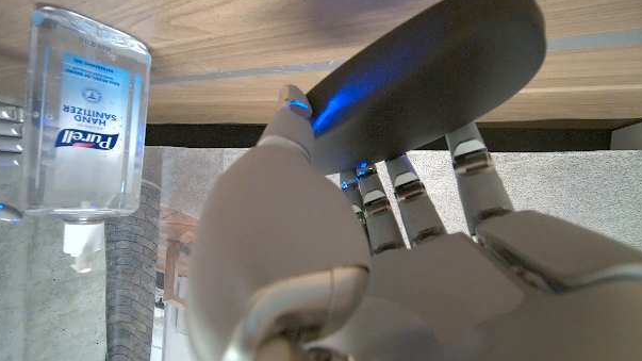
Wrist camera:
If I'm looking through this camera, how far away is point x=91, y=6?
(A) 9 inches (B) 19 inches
(A)
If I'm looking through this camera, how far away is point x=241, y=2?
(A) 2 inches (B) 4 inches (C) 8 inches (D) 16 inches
(C)
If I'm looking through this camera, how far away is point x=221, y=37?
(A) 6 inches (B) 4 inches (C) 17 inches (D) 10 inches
(D)
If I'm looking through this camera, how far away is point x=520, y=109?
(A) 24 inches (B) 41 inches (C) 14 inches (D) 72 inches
(C)
